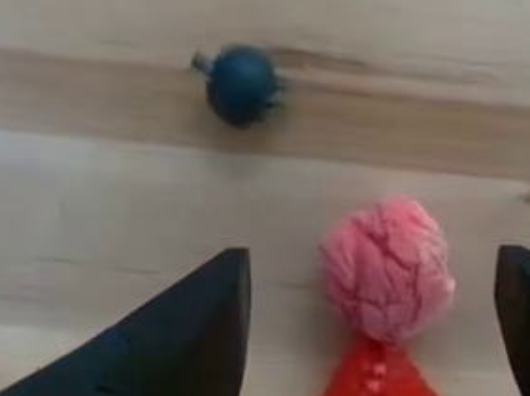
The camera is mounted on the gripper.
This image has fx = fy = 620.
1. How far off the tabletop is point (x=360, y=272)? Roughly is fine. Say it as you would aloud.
two centimetres
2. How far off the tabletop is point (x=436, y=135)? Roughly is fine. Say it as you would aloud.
zero centimetres
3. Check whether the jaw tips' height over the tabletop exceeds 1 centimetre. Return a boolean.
true
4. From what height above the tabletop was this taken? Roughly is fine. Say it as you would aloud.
thirteen centimetres
